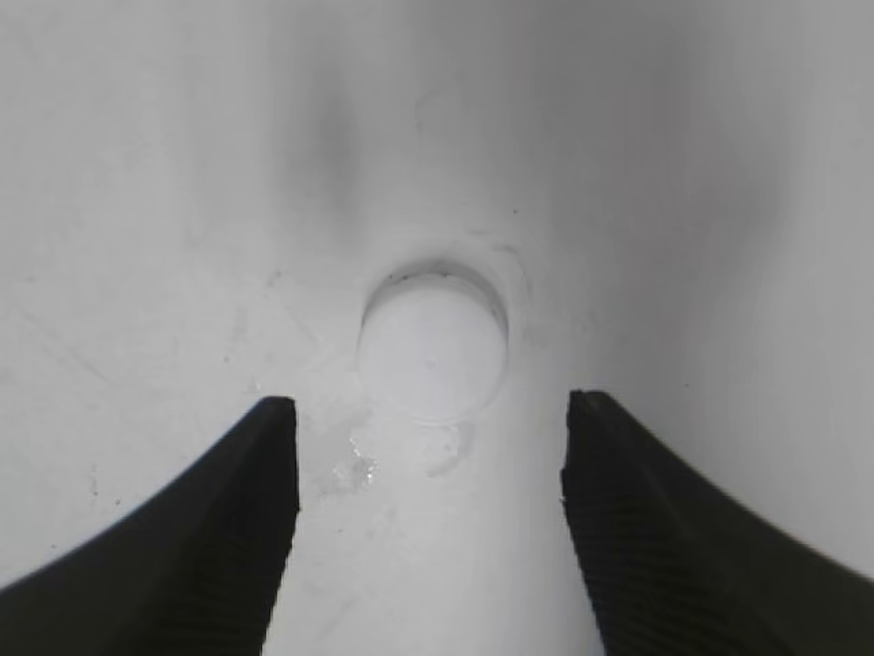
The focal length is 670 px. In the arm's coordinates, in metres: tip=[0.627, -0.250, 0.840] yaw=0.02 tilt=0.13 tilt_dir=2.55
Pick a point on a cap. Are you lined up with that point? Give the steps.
Cap: at (433, 343)
Going straight down, the gripper lands at: (451, 340)
Gap right in the picture ≈ -0.004 m
Gap up in the picture ≈ -0.001 m
Picture right, in the arm's axes = (cos(yaw), sin(yaw)) = (cos(0.02), sin(0.02)) = (1.000, 0.020)
Picture up, in the arm's axes = (-sin(yaw), cos(yaw)) = (-0.020, 1.000)
Move = gap right × picture right + gap up × picture up = -0.004 × (1.000, 0.020) + (-0.001) × (-0.020, 1.000) = (-0.004, -0.001) m
Goal = tip + move = (0.627, -0.250) + (-0.004, -0.001) = (0.623, -0.251) m
Distance to move = √((-0.004)² + (-0.001)²) = 0.004 m
Lined up (within 0.02 m)? 0.004 < 0.02, so yes
